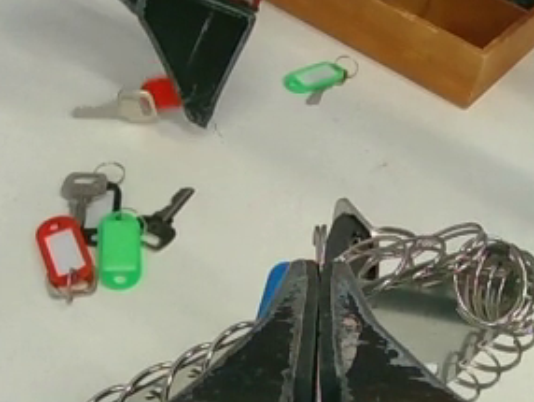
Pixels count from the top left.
**Which way must the dark-tagged key @ (159,234) move to reach the red-tagged key @ (64,249), left or right?**
Left

**Does the red-tagged key @ (64,249) measure wider than 5 centimeters? Answer yes or no.**
No

